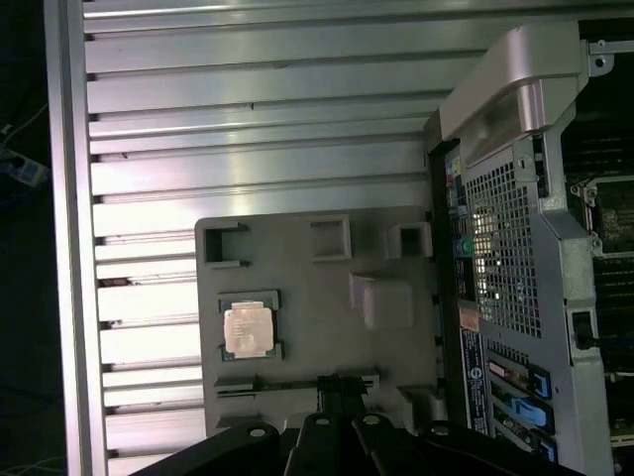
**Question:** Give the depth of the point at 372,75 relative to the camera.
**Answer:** 381 mm

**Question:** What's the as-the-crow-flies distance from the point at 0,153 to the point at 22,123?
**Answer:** 113 mm

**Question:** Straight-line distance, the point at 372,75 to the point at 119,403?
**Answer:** 395 mm

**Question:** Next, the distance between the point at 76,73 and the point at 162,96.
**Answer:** 86 mm

